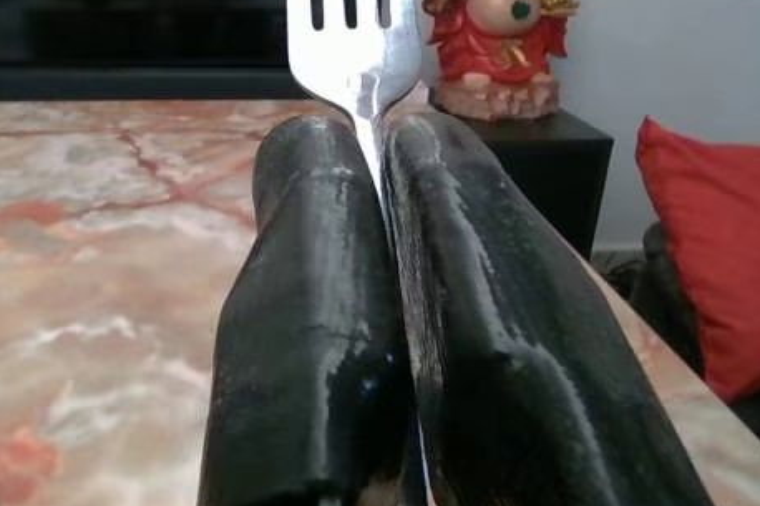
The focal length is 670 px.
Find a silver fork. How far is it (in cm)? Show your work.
Position in the image: (360, 67)
Endpoints: (289, 32), (415, 25)
Apparent span = sqrt((415 - 289)**2 + (32 - 25)**2) = 126 px
Actual span ~ 2.3 cm
Distance = focal length * actual span / apparent span = 670 * 2.3 / 126 = 12.2 cm
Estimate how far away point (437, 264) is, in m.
0.066
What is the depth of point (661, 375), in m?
0.351
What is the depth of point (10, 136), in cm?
76.5
